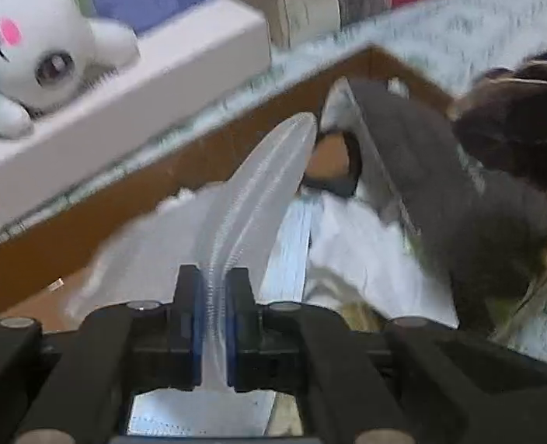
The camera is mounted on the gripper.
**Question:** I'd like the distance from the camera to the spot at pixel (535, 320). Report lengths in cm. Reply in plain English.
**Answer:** The distance from the camera to the spot at pixel (535, 320) is 33.8 centimetres.

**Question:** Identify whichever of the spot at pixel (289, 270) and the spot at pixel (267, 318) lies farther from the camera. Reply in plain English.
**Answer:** Of the two, the spot at pixel (289, 270) and the spot at pixel (267, 318), the farther is the spot at pixel (289, 270).

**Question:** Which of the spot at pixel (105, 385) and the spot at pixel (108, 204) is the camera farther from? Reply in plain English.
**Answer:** When the spot at pixel (105, 385) and the spot at pixel (108, 204) are compared by camera distance, the farther is the spot at pixel (108, 204).

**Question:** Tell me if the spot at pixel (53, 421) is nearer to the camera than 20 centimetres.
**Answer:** yes

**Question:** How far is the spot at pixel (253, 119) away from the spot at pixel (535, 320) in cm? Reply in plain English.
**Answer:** The 3D distance between the spot at pixel (253, 119) and the spot at pixel (535, 320) comes to 23.0 centimetres.

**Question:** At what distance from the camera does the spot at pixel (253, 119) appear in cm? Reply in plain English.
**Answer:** Looking through the camera, the spot at pixel (253, 119) is about 38.9 centimetres away.

